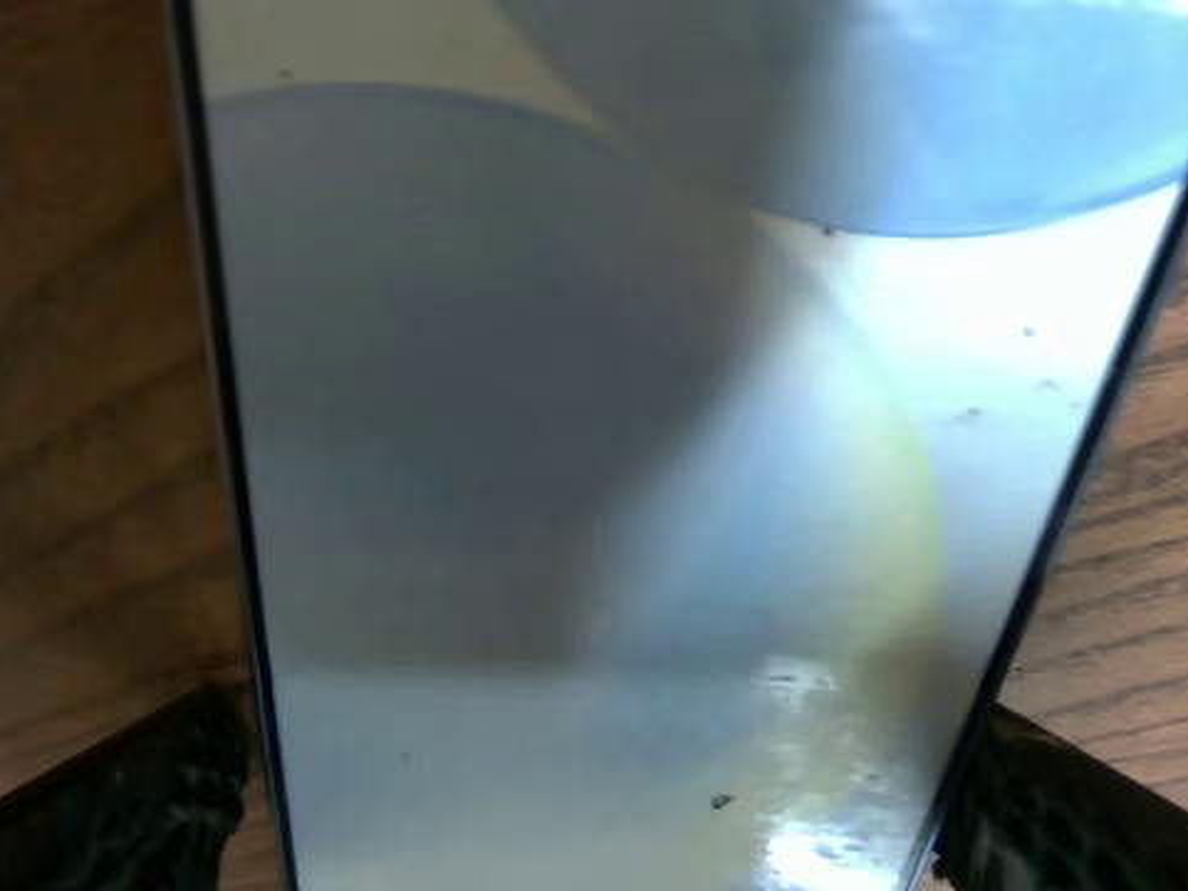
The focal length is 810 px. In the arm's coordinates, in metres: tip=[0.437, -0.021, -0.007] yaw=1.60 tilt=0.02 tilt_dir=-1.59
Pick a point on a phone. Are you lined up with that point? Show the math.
Phone: at (686, 271)
Going straight down, the gripper lands at: (585, 731)
Error right in the image ≈ 0.008 m
Error up in the image ≈ 0.057 m
Image right, in the arm's axes = (cos(yaw), sin(yaw)) = (cos(1.60), sin(1.60)) = (-0.029, 1.000)
Image up, in the arm's axes = (-sin(yaw), cos(yaw)) = (-1.000, -0.029)
Move = error right · image right + error up · image up = 0.008 · (-0.029, 1.000) + 0.057 · (-1.000, -0.029) = (-0.057, 0.006) m
Goal = tip + move = (0.437, -0.021) + (-0.057, 0.006) = (0.380, -0.015) m
Distance to move = √((-0.057)² + 0.006²) = 0.057 m
Lined up (within 0.02 m)? 0.057 ≥ 0.02, so no
